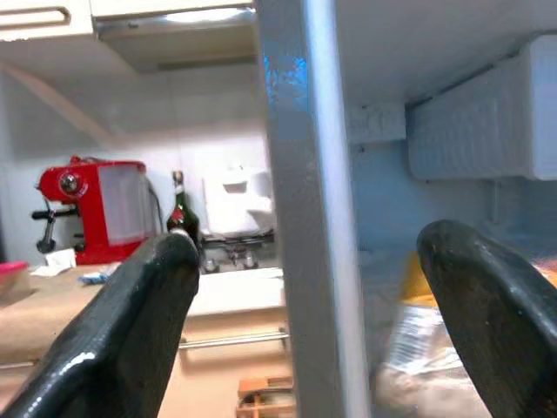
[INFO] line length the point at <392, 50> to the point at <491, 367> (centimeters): 25.2
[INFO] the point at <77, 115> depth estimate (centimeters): 90.5
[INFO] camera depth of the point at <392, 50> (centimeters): 26.5
